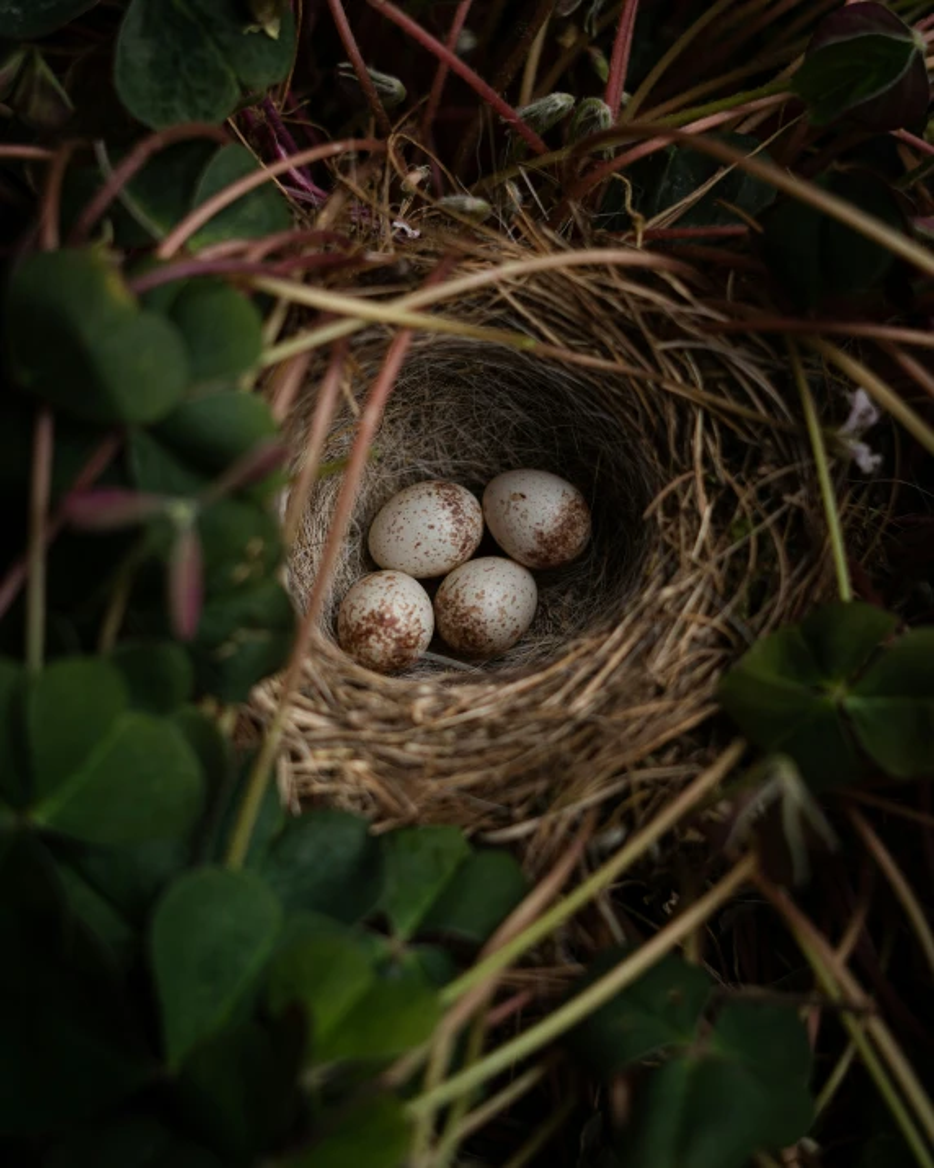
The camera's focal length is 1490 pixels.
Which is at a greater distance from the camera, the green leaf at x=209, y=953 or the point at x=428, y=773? The point at x=428, y=773.
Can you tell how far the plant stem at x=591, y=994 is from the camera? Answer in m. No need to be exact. ~0.19 meters.
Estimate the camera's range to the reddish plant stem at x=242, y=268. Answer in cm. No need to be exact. ~19 centimeters.
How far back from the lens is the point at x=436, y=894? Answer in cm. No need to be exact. ~20 centimeters.
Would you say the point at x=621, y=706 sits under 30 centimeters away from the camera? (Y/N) Y.
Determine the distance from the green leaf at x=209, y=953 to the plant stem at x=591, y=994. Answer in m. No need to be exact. ~0.05 meters.
